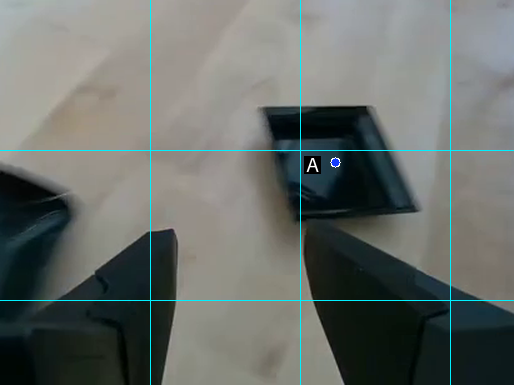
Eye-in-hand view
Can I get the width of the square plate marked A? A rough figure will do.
2 inches

